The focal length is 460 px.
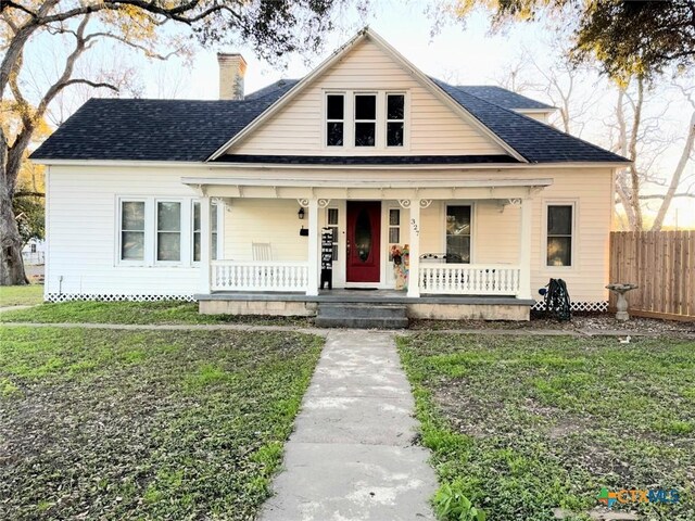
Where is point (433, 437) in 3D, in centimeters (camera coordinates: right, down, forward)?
(70, 143, 367)

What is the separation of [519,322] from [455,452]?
264 inches

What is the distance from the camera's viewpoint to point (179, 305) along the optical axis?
11164 mm

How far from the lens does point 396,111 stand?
37.7ft

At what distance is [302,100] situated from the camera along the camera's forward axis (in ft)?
37.4

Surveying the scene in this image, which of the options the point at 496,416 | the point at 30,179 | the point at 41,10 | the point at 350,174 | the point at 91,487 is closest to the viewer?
the point at 91,487

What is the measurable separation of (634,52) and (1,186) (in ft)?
65.5

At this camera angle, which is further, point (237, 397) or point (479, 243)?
point (479, 243)

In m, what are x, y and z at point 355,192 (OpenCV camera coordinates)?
(0.18, -1.48, 9.95)

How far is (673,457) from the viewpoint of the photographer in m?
3.45

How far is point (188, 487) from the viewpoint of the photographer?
295cm

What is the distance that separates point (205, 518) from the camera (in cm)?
264

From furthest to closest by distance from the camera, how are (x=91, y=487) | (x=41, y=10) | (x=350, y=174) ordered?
(x=41, y=10) → (x=350, y=174) → (x=91, y=487)

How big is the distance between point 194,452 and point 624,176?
31426mm

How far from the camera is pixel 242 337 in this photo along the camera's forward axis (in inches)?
311

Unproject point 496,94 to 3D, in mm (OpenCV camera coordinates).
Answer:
(5182, -5747, 15797)

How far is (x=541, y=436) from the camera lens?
379cm

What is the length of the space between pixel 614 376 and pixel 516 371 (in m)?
1.16

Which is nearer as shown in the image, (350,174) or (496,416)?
(496,416)

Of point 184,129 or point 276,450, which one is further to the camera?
point 184,129

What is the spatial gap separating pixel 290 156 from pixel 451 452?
9226mm

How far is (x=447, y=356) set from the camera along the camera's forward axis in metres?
6.55

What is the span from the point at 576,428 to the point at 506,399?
2.64ft
